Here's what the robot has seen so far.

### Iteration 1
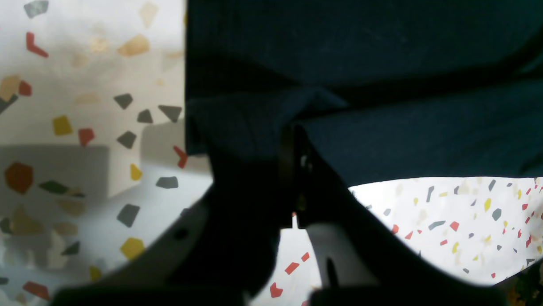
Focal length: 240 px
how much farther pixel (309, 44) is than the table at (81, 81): 3 cm.
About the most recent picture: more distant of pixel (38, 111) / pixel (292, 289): Pixel (292, 289).

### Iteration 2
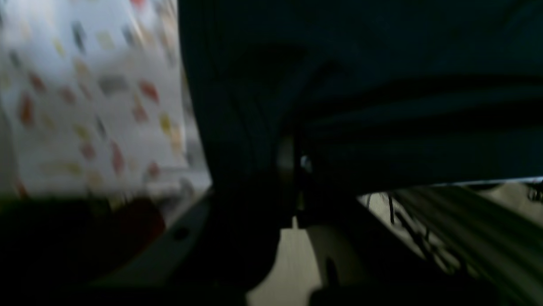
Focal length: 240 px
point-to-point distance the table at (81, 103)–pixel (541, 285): 42 cm.
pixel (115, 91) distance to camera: 18 cm.
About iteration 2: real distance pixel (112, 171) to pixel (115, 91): 6 cm.
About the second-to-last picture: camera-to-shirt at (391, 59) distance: 16 cm.
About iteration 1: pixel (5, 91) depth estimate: 10 cm.
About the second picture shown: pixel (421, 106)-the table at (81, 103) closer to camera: Pixel (421, 106).
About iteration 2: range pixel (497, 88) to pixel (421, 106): 6 cm.
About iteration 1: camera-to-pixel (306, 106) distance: 14 cm.
